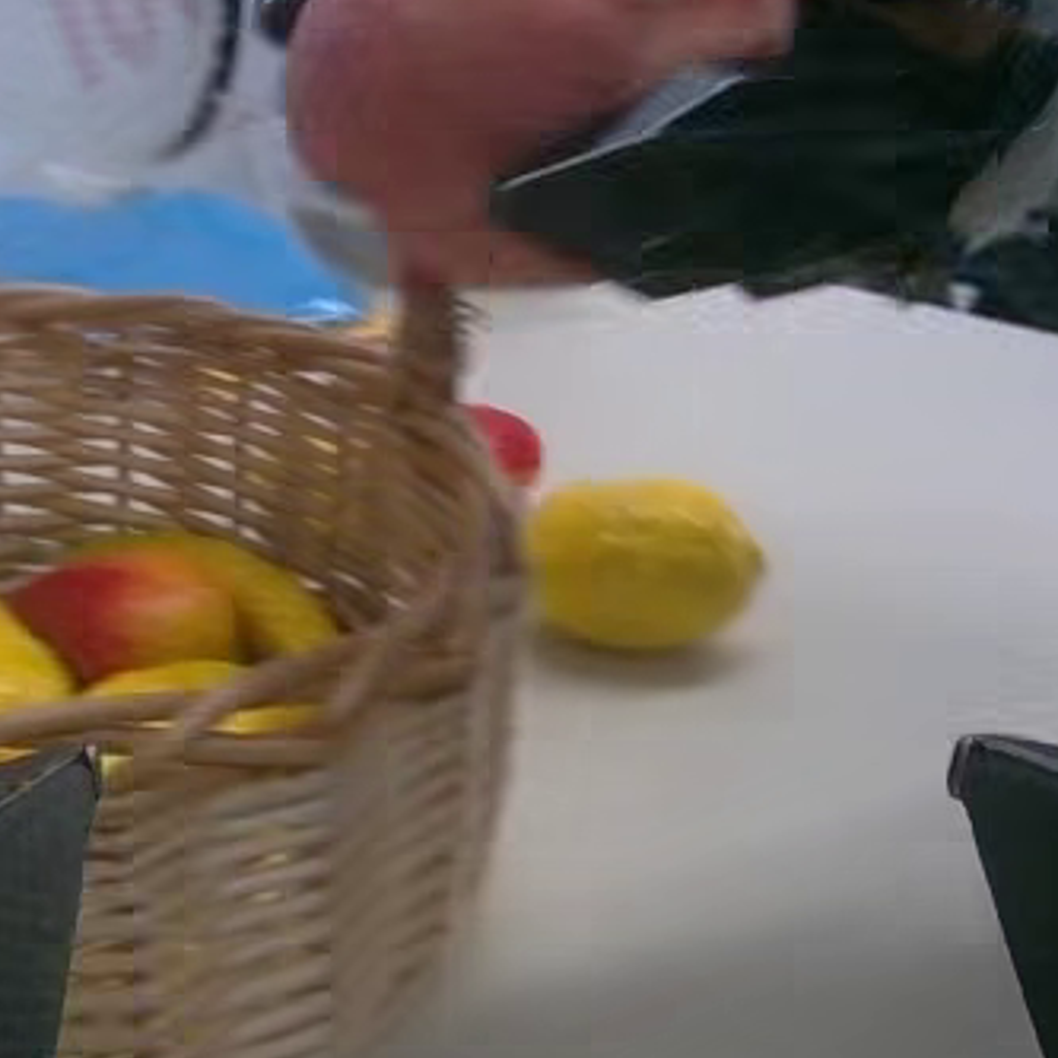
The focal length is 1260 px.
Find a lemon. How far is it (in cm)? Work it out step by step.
Pixel: (646, 563)
Edge pixels: (646, 481), (646, 649)
Span in the image = 649 - 481 = 168 px
Physical span: about 5.3 cm
Distance = focal length * physical span / span in the image = 1260 * 5.3 / 168 = 39.8 cm
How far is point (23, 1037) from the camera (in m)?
0.082
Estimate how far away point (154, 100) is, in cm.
78.4
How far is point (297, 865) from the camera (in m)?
0.199
